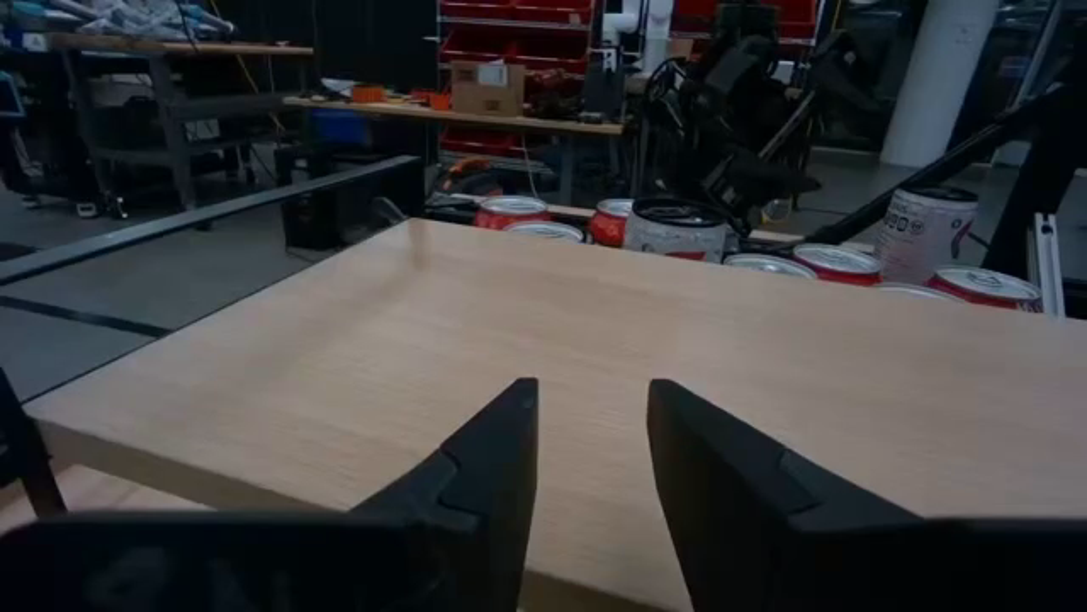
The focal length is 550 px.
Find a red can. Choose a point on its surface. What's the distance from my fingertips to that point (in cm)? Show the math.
Where the fingertips would meet: pixel (597, 407), depth ≈ 11.0 cm
Red can: pixel (506, 209), depth ≈ 42.2 cm
Forward = object depth − fingertip depth = 42.2 − 11.0 = 31.2 cm
Right of the fingertips ≈ -4.1 cm
Down from the fingertips ≈ -9.6 cm
Straight-line distance = √(forward² + right² + down²) = √(31.2² + (-4.1)² + (-9.6)²) = 32.9 cm
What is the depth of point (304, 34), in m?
3.827
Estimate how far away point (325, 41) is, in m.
3.824
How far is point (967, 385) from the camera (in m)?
0.178
